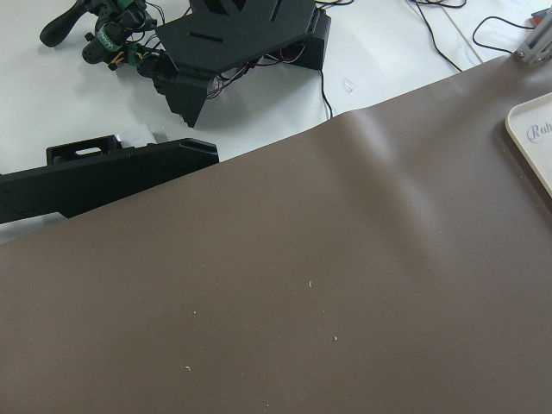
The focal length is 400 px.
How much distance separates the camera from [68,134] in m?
0.677

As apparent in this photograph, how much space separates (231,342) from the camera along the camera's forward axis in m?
0.480

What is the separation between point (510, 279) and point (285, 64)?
515 millimetres

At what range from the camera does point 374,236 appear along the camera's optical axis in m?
0.534

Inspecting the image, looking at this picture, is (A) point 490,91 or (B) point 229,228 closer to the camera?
(B) point 229,228

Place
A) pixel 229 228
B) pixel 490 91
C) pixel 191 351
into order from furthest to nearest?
pixel 490 91, pixel 229 228, pixel 191 351

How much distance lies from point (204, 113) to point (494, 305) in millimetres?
534

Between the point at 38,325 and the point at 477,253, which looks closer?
the point at 38,325

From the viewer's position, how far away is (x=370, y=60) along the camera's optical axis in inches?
30.11

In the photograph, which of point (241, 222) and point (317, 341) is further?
point (241, 222)

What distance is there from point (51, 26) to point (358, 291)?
2.265 feet

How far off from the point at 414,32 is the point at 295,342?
0.650m

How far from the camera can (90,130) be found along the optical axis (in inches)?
26.81

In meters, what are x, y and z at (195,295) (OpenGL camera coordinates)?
(-0.100, -0.107, -0.497)

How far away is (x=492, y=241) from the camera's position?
53.9cm

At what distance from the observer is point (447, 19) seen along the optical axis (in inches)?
31.92

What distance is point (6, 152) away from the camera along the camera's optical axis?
66.0 cm

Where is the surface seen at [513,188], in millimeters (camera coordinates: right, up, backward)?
(336, 30, -567)

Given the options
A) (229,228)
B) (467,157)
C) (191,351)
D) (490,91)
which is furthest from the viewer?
(490,91)

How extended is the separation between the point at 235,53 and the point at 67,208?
0.334 metres

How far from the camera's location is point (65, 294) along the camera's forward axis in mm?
490

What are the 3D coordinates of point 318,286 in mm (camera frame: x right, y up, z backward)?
(53, -98, -508)

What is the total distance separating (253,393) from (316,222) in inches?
8.77
